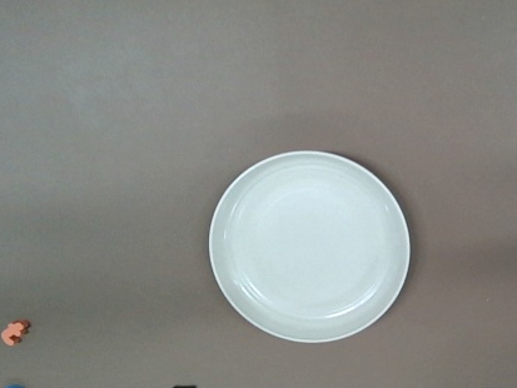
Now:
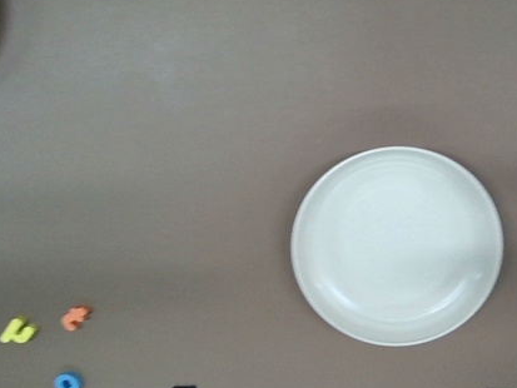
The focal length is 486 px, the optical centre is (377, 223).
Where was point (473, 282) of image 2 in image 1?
[388, 278]
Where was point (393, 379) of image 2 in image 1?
[323, 376]
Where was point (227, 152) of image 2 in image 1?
[144, 165]
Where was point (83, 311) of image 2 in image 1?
[21, 325]
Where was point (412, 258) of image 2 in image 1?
[328, 258]
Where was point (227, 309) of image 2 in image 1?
[158, 316]
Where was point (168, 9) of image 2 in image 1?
[76, 33]
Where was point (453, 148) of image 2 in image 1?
[358, 150]
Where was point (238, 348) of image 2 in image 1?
[172, 353]
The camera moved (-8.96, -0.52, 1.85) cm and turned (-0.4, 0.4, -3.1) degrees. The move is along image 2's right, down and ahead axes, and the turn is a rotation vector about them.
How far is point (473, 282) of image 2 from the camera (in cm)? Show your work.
Same point in image 1: (388, 278)
Lens distortion: small
Corrected for the turn = (388, 278) rotated by (0.4, -0.4, 3.1) degrees = (382, 275)
Parallax in x = 382 - 473 = -91 px
Pixels from centre = 382 - 377 = 5 px
Depth = (focal length × move right - pixels from centre × move ahead) / parallax = (486 × (-8.96) - 5 × 1.85) / (-91) = (-4354.56 - 9.25) / (-91) = -4363.81 / (-91) = 48.0 cm
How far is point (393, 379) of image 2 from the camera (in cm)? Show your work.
Same point in image 1: (323, 376)
Lens distortion: small
Corrected for the turn = (323, 376) rotated by (0.4, -0.4, 3.1) degrees = (312, 369)
Parallax in x = 312 - 393 = -81 px
Pixels from centre = 312 - 377 = -65 px
Depth = (focal length × move right - pixels from centre × move ahead) / parallax = (486 × (-8.96) - (-65) × 1.85) / (-81) = (-4354.56 - (-120.25)) / (-81) = -4234.31 / (-81) = 52.3 cm
